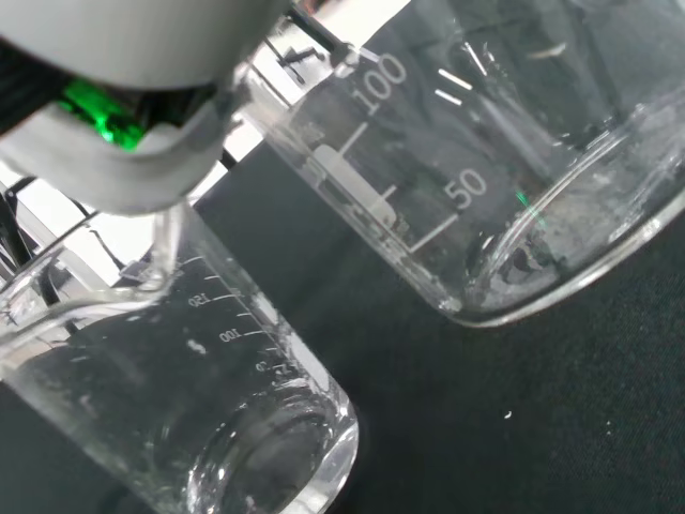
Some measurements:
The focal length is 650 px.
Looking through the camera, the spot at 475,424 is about 19.0 cm away.
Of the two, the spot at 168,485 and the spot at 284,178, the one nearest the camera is the spot at 168,485.
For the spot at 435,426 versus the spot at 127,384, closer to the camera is the spot at 127,384.
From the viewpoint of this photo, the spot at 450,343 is 22.5 cm away.
